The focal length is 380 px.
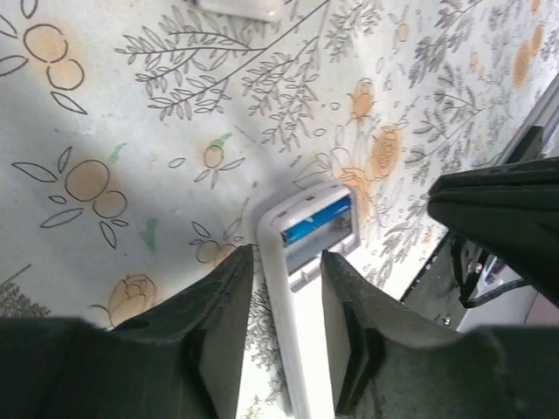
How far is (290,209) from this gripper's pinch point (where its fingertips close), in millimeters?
22

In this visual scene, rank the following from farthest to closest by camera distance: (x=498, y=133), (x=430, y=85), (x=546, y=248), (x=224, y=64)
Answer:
(x=498, y=133)
(x=430, y=85)
(x=224, y=64)
(x=546, y=248)

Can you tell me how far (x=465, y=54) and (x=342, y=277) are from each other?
22.2 centimetres

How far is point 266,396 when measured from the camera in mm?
192

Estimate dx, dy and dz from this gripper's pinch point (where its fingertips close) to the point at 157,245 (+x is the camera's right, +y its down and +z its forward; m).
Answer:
(-0.046, -0.008, -0.018)

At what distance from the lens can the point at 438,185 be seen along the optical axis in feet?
0.429

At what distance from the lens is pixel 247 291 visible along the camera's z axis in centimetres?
14.0

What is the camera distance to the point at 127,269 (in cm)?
12.6

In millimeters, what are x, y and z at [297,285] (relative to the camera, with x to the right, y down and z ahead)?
(8, 32, 161)

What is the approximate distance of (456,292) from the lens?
340 mm

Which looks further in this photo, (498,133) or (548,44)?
(548,44)

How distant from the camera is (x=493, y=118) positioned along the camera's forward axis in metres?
0.315

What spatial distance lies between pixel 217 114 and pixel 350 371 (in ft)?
0.313

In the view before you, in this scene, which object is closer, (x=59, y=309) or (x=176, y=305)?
(x=176, y=305)

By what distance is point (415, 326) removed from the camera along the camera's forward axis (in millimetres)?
73

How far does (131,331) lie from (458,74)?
0.263 meters

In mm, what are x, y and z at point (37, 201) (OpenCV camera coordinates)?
(-66, -2, 104)

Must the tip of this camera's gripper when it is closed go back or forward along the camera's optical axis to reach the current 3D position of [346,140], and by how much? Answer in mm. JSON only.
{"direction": "forward", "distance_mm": 38}

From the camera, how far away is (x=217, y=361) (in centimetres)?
8.4

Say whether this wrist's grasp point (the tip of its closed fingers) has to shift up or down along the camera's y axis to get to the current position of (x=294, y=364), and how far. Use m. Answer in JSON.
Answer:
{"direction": "down", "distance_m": 0.055}

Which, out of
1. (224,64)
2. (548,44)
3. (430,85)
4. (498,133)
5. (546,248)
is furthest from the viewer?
(548,44)

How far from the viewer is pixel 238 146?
0.145 metres

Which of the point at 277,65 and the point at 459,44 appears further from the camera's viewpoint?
the point at 459,44

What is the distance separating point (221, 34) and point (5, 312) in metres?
0.107

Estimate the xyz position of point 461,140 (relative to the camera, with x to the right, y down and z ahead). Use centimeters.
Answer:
(14.0, -5.2, 28.2)

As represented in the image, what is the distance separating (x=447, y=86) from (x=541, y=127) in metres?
0.222

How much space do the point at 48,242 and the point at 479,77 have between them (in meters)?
0.297
